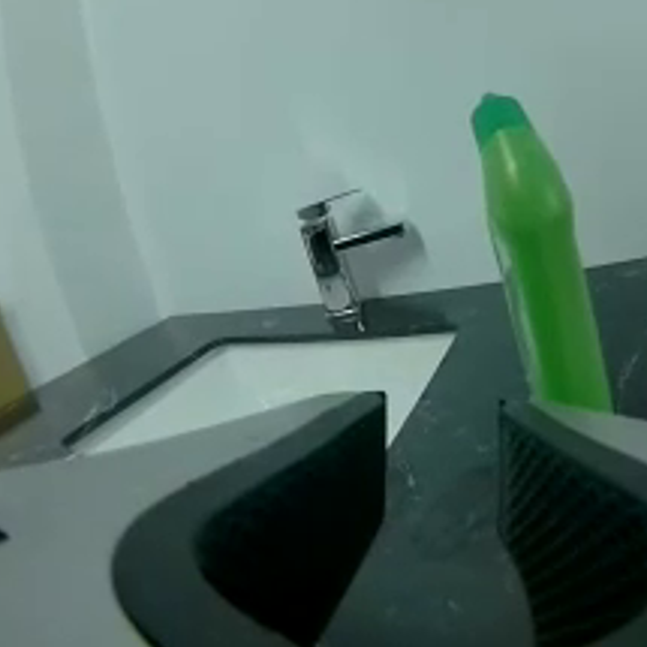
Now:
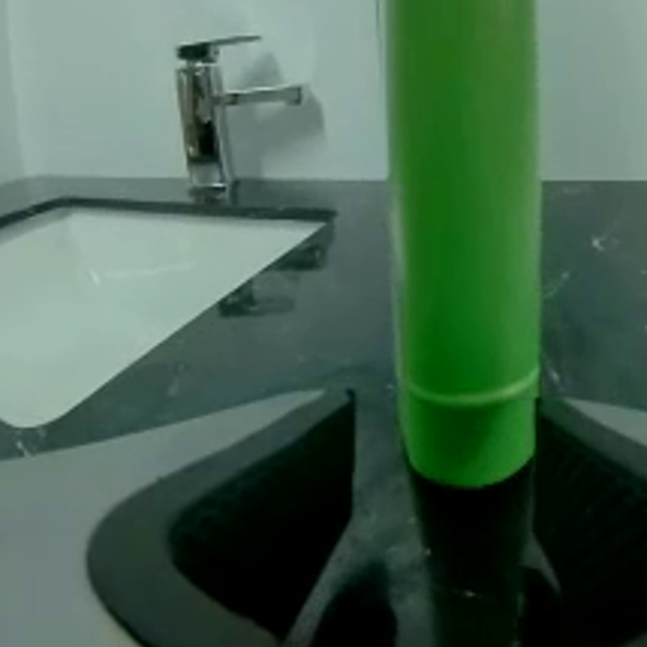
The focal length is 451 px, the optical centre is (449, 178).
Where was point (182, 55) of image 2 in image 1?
[301, 216]
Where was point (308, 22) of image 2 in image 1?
[395, 169]
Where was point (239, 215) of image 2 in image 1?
[374, 337]
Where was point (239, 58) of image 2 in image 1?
[345, 207]
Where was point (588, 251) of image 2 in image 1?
out of view
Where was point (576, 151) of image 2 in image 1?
[631, 235]
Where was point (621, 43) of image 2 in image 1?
out of view
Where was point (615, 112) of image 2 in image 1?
out of view
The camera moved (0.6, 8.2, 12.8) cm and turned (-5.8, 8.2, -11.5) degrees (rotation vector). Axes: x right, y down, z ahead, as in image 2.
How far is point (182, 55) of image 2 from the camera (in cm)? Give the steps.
Match in image 1: (301, 216)
Lens distortion: too large to triangulate
Depth ≈ 46.6 cm
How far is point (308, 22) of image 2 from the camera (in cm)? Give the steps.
Match in image 1: (395, 169)
Lens distortion: too large to triangulate
Depth ≈ 50.6 cm
